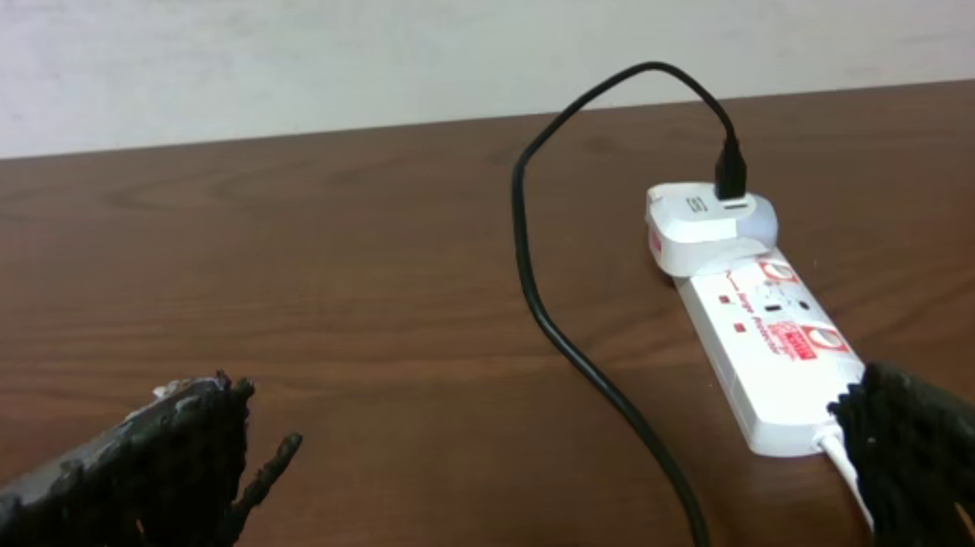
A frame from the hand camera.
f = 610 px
- Give the lateral move that would center the gripper on the white adapter @ column 710, row 232.
Options: left 9.8 cm | right 9.8 cm
- right 9.8 cm
- Along the approach vector, what's the offset from the TCP to the white adapter @ column 710, row 232?
Options: 51.0 cm | 23.3 cm | 10.6 cm | 111.8 cm
- 23.3 cm
